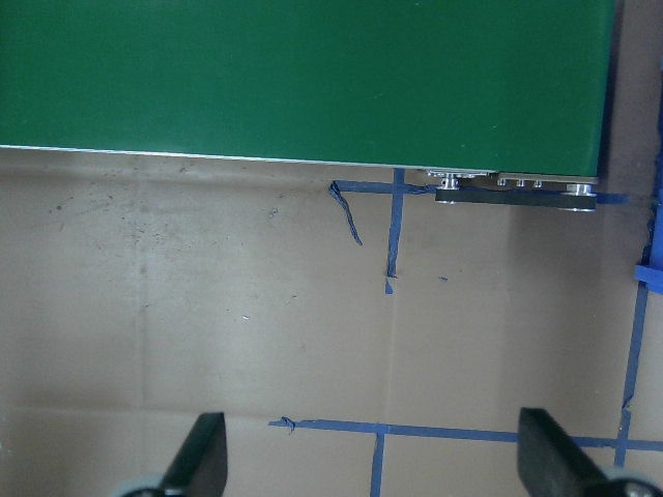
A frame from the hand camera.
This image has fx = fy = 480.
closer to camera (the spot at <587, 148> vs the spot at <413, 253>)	the spot at <587, 148>
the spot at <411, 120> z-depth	382 mm
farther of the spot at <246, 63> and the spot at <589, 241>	the spot at <589, 241>
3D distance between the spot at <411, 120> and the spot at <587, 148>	140 mm
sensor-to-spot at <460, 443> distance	484 mm
